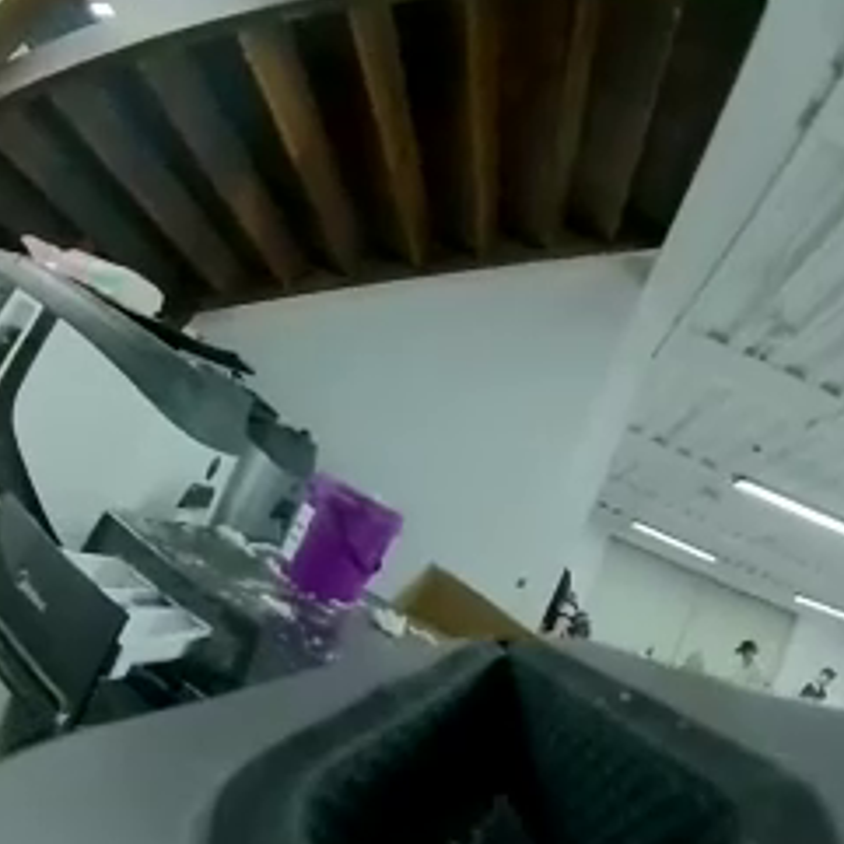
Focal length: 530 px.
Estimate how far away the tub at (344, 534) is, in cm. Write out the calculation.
True span ≈ 13.5 cm
Opposite edges: (297, 529), (379, 570)
Span in the image = √((379 - 297)² + (570 - 529)²) = 92 px
Depth = focal length × true span / span in the image = 530 × 13.5 / 92 = 77.8 cm
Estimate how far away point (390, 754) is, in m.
0.071
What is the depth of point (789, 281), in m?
2.197
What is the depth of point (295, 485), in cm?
163.1
